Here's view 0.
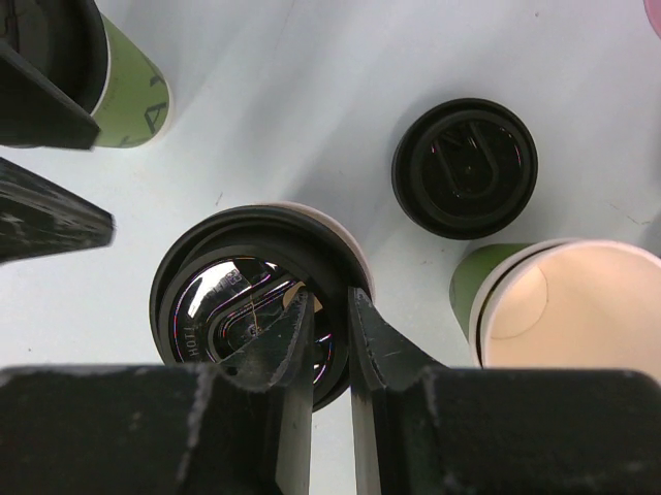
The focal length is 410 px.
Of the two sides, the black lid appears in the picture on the right.
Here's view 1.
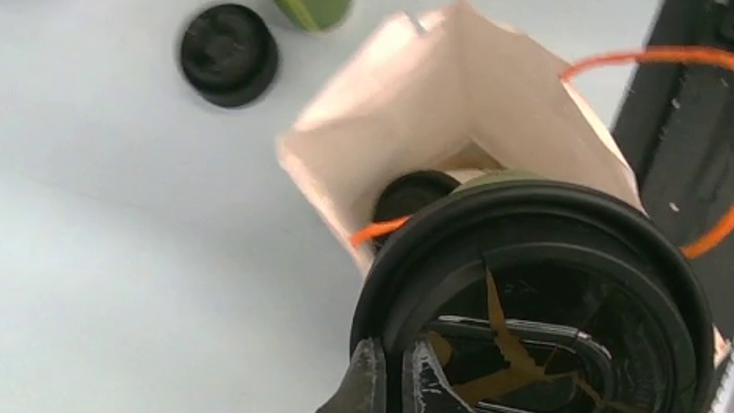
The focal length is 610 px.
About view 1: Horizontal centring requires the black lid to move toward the right.
